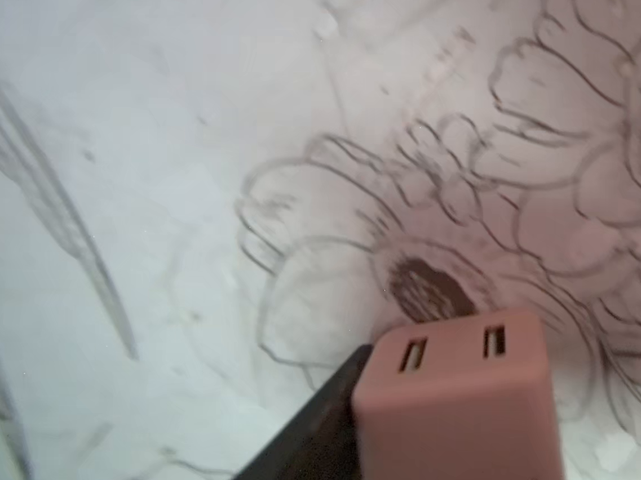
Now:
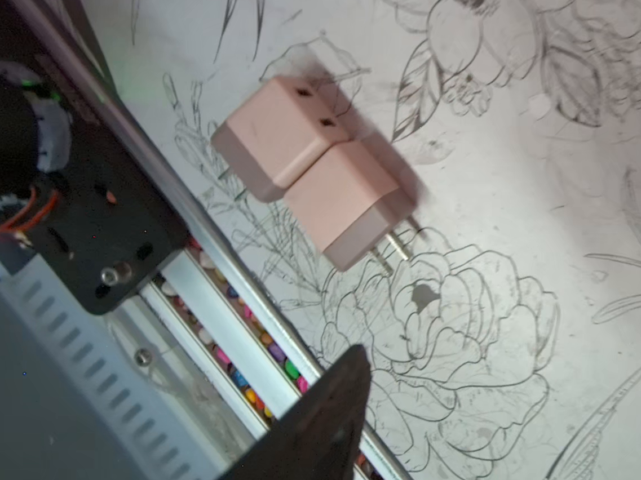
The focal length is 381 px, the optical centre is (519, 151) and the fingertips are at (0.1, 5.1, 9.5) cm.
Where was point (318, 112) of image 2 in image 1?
out of view
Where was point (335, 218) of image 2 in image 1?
out of view
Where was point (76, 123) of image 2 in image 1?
out of view
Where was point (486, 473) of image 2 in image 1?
out of view
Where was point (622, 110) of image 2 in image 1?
out of view
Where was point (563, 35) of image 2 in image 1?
[632, 329]
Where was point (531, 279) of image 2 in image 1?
out of view
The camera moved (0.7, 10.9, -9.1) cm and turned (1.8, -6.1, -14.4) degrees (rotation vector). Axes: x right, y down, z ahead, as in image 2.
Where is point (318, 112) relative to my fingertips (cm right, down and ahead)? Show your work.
In image 1: out of view, so can't triangulate
Estimated depth ≈ 18.7 cm
Right of the camera = (x - centre x) × depth / focal length = (318 - 519) × 18.7 / 381 = -9.9 cm
Down from the camera = (y - centre y) × depth / focal length = (112 - 151) × 18.7 / 381 = -1.9 cm
From the fingertips = (right, down, depth) - fingertips = (-9.9, -1.9, 18.7) - (0.1, 5.1, 9.5) = (-10.0, -7.0, 9.2) cm
Between the fingers? no
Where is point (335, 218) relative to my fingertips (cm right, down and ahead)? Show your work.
In image 1: out of view, so can't triangulate
Estimated depth ≈ 17.7 cm
Right of the camera ≈ -8.6 cm
Down from the camera ≈ 2.9 cm
From the fingertips = (right, down, depth) - fingertips = (-8.6, 2.9, 17.7) - (0.1, 5.1, 9.5) = (-8.7, -2.2, 8.2) cm
Between the fingers? no
